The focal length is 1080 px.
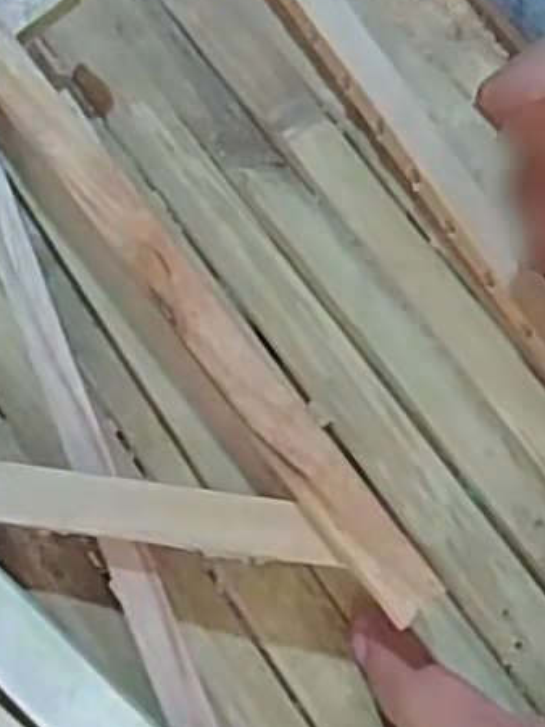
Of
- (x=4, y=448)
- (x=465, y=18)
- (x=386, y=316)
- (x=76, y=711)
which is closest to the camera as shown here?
(x=76, y=711)

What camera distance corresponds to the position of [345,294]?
306 millimetres

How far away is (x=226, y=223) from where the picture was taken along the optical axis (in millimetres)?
309

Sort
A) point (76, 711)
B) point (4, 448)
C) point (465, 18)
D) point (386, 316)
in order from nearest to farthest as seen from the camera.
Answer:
point (76, 711), point (4, 448), point (386, 316), point (465, 18)

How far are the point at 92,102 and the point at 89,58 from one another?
0.045ft

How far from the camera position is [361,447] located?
0.291 meters

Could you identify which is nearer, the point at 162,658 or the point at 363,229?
the point at 162,658

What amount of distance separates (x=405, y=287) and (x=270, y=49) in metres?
0.088

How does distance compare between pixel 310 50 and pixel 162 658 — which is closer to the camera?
pixel 162 658

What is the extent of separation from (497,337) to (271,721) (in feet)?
0.392

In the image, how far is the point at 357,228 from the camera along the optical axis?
31.4cm

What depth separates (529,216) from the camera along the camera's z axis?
287 mm

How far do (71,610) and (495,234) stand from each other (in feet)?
0.496

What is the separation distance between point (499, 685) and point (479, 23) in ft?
0.654

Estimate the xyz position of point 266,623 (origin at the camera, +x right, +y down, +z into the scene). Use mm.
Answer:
(-1, 64, 271)

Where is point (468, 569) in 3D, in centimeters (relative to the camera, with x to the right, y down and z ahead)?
(5.0, 5.3, 28.1)

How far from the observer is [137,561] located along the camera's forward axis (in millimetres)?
259

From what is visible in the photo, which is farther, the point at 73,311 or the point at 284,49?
the point at 284,49

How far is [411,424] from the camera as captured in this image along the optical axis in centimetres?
29.4

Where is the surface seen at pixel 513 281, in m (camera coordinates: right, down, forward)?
(0.067, -0.023, 0.298)

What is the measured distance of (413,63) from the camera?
332 mm

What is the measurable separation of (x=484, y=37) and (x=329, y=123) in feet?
0.199

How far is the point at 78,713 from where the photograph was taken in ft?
0.780
